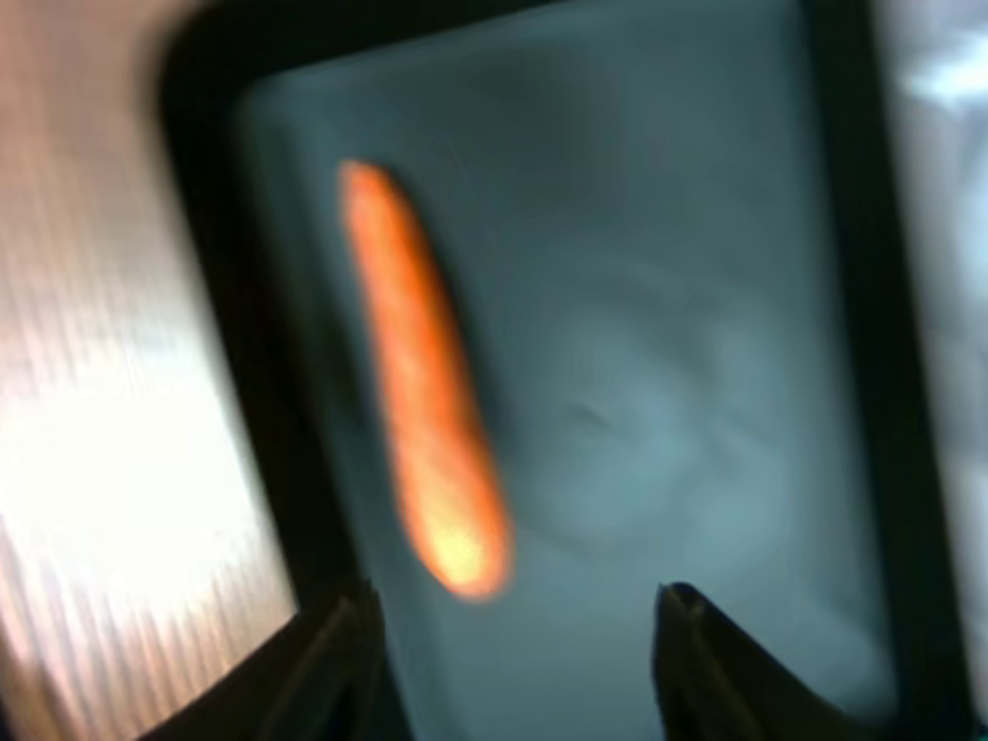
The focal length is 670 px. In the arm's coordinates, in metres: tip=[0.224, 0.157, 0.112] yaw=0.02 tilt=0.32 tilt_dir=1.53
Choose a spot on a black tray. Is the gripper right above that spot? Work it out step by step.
Black tray: at (684, 412)
Going straight down, the gripper lands at: (507, 426)
Offset right in the image ≈ 0.056 m
Offset up in the image ≈ 0.006 m
Image right, in the arm's axes = (cos(yaw), sin(yaw)) = (cos(0.02), sin(0.02)) = (1.000, 0.020)
Image up, in the arm's axes = (-sin(yaw), cos(yaw)) = (-0.020, 1.000)
Move = offset right × image right + offset up × image up = 0.056 × (1.000, 0.020) + 0.006 × (-0.020, 1.000) = (0.056, 0.007) m
Target = tip + move = (0.224, 0.157) + (0.056, 0.007) = (0.280, 0.164) m
Length of the move = √(0.056² + 0.007²) = 0.056 m
Lined up (within 0.02 m)? 0.056 ≥ 0.02, so no
